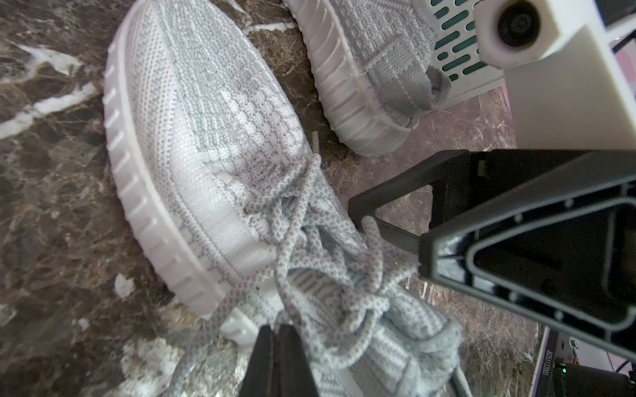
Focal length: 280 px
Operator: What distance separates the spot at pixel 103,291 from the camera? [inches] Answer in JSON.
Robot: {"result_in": 4.1}
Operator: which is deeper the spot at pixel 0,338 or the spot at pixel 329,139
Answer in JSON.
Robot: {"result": "spot at pixel 329,139"}
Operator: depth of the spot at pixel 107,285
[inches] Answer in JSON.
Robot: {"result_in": 4.2}
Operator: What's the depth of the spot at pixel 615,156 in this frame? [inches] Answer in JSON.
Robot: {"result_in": 4.3}
